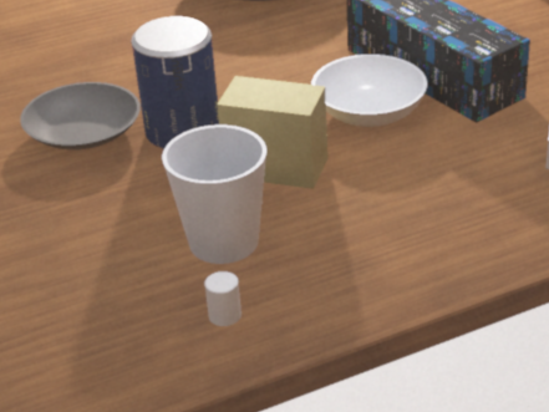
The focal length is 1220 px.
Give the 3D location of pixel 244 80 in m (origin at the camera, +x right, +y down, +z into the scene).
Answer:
(-0.027, -0.116, 1.131)

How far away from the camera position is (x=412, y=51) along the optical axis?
48.60 inches

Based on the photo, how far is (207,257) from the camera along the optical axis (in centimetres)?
104.1

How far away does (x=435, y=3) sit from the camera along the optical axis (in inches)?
49.62

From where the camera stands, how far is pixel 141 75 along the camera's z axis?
1.148m

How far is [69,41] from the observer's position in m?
1.375

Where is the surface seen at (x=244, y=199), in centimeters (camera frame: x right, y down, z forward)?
(-2.4, -0.5, 100.1)

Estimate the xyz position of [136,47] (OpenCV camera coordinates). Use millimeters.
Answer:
(-126, -145, 1135)

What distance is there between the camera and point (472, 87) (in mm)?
1180

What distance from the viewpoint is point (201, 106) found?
1161mm

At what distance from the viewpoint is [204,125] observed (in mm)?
1174

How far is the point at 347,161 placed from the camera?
1.157 meters

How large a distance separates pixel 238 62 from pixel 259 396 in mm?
492
